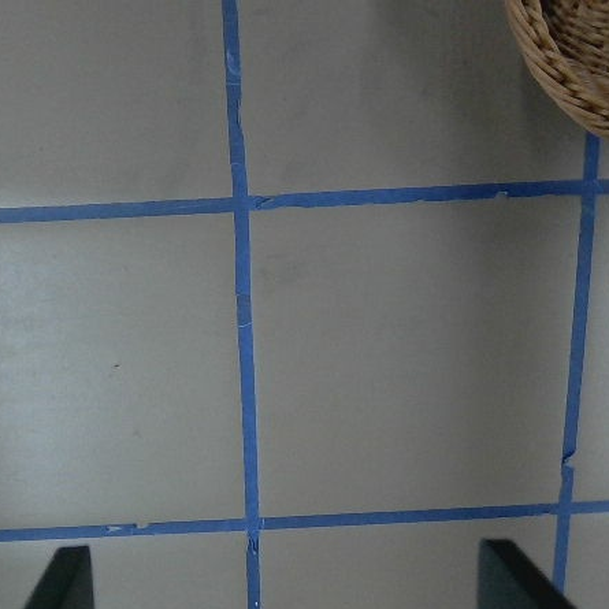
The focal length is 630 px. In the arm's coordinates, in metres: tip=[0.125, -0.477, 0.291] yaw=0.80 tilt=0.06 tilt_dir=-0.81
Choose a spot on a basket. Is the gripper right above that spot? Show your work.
Basket: at (597, 54)
Where the gripper would land: (253, 346)
Gap right in the image ≈ 0.218 m
Gap up in the image ≈ 0.189 m
Image right, in the arm's axes = (cos(yaw), sin(yaw)) = (cos(0.80), sin(0.80)) = (0.697, 0.717)
Image up, in the arm's axes = (-sin(yaw), cos(yaw)) = (-0.717, 0.697)
Move = gap right × image right + gap up × image up = 0.218 × (0.697, 0.717) + 0.189 × (-0.717, 0.697) = (0.016, 0.288) m
Target = tip + move = (0.125, -0.477) + (0.016, 0.288) = (0.141, -0.189) m
Distance to move = √(0.016² + 0.288²) = 0.288 m
Lined up (within 0.02 m)? 0.288 ≥ 0.02, so no
